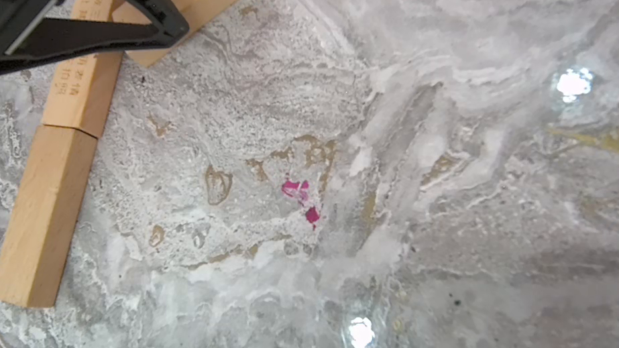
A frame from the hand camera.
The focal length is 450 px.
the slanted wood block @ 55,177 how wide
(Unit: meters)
I'd put it at 0.028 m.

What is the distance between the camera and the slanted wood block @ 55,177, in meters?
It's about 0.201 m away.

